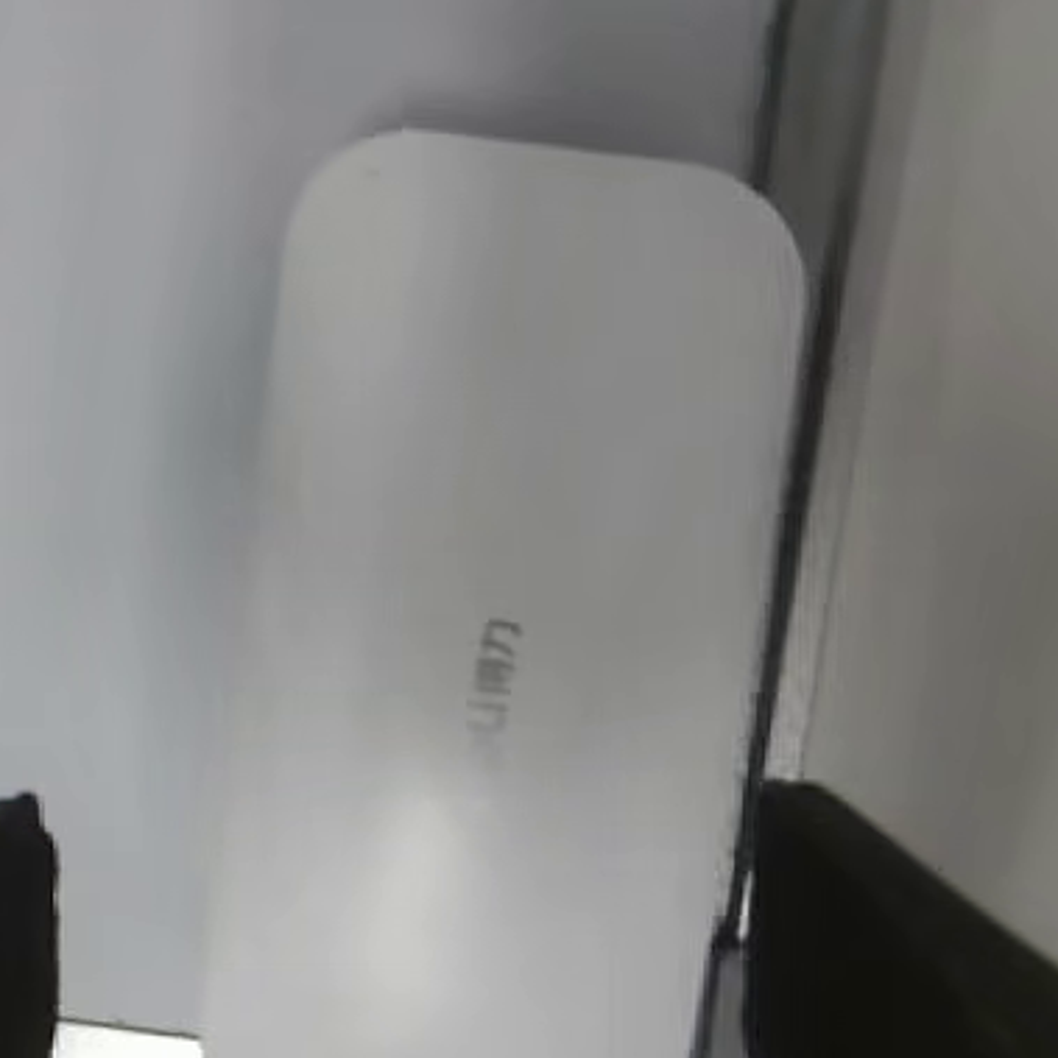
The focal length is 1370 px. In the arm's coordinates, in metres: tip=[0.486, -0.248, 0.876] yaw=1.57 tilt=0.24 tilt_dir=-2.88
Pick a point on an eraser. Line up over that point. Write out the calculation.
Eraser: at (484, 651)
Spot straight below the gripper: (410, 748)
Error right in the image ≈ 0.009 m
Error up in the image ≈ 0.011 m
Image right, in the arm's axes = (cos(yaw), sin(yaw)) = (cos(1.57), sin(1.57)) = (0.001, 1.000)
Image up, in the arm's axes = (-sin(yaw), cos(yaw)) = (-1.000, 0.001)
Move = error right · image right + error up · image up = 0.009 · (0.001, 1.000) + 0.011 · (-1.000, 0.001) = (-0.011, 0.009) m
Target = tip + move = (0.486, -0.248) + (-0.011, 0.009) = (0.475, -0.239) m
Length of the move = √((-0.011)² + 0.009²) = 0.014 m
Lined up before moving (within 0.02 m)? 0.014 < 0.02, so yes
